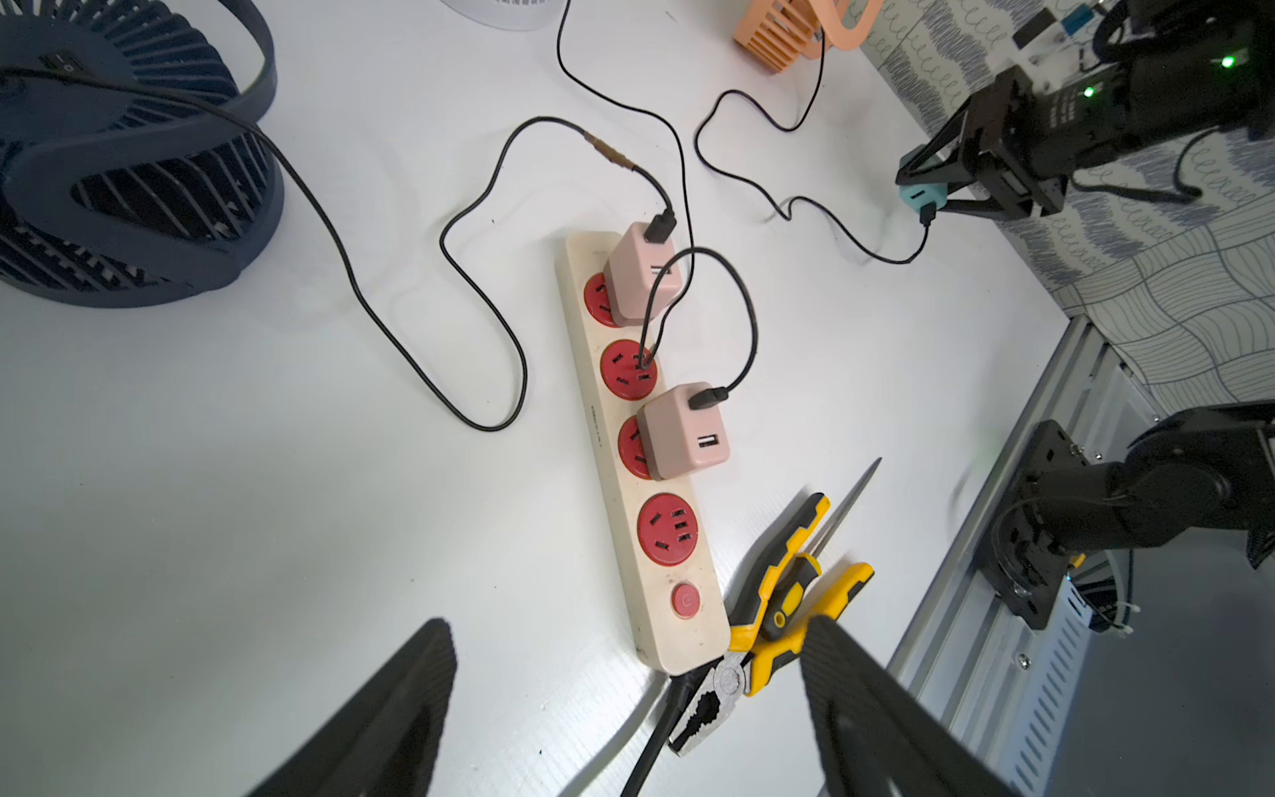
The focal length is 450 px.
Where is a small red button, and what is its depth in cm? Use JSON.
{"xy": [686, 602], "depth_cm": 23.4}
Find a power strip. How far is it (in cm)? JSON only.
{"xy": [689, 643], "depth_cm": 23.0}
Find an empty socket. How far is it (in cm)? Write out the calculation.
Pixel: (669, 531)
Edges: (637, 536), (696, 523)
Span in the image = sqrt((696 - 637)^2 + (536 - 523)^2) = 60 px
Real span: about 3.5 cm
Depth = focal length * real span / span in the image = 450 * 3.5 / 60 = 26.2 cm
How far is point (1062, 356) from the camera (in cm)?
49.0
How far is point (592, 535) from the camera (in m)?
0.257
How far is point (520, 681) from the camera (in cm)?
22.3
